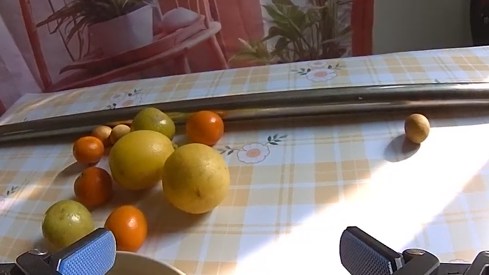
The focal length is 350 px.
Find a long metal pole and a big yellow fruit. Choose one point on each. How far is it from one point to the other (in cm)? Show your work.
Long metal pole: pixel (383, 97), depth ≈ 32.5 cm
Big yellow fruit: pixel (196, 179), depth ≈ 26.2 cm
Difference across the image ≈ 19.7 cm
Depth difference = 32.5 - 26.2 = 6.3 cm
Distance = √(difference across the image² + depth difference²) = √(19.7² + 6.3²) = 20.7 cm
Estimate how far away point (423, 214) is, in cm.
23.6
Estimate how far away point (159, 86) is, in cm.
50.2
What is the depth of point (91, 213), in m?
0.317
